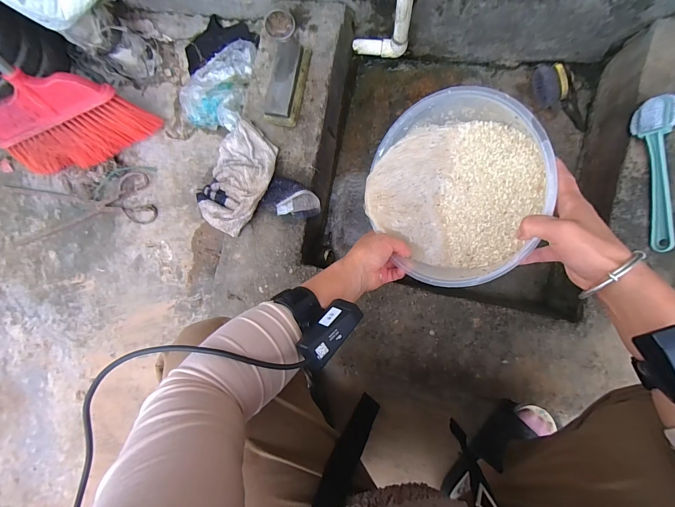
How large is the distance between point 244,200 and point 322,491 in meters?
0.41

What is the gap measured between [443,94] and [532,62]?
0.36 metres

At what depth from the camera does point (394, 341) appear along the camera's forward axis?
54.2cm

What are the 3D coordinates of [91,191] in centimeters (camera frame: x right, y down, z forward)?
(-52.8, -13.4, 68.6)

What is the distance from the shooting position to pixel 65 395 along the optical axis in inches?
28.16

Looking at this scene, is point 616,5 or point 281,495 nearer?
point 281,495

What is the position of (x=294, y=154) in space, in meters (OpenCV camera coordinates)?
(-0.075, -0.173, 0.561)

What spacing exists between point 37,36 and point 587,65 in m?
1.03

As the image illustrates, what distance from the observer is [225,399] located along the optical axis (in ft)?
0.84

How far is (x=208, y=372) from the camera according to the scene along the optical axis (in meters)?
0.26

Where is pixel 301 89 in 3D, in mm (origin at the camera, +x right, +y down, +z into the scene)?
(-61, -281, 549)

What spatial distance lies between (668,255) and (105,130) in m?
0.98

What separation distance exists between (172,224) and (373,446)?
60.1 cm

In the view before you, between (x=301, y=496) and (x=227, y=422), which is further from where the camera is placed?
(x=301, y=496)

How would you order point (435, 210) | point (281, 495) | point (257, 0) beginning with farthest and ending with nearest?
point (257, 0) → point (435, 210) → point (281, 495)

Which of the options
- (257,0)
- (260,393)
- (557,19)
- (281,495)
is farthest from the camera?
(257,0)

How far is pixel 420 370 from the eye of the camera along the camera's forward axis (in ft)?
1.76

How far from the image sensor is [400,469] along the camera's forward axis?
59.8 centimetres

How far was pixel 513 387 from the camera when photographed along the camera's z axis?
0.51 metres

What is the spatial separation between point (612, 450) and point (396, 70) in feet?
2.22

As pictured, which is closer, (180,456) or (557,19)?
(180,456)

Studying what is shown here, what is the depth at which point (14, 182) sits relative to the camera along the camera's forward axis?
0.73 meters

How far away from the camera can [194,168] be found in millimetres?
666
